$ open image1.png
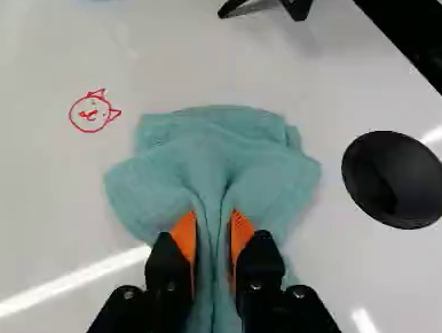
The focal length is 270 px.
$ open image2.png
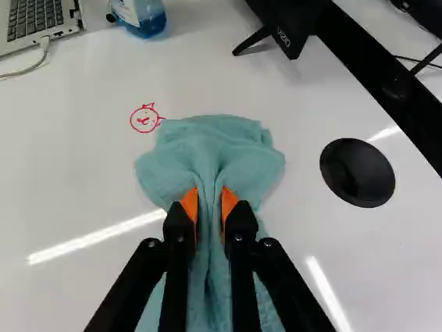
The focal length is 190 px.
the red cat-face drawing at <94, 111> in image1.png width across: 0.040m
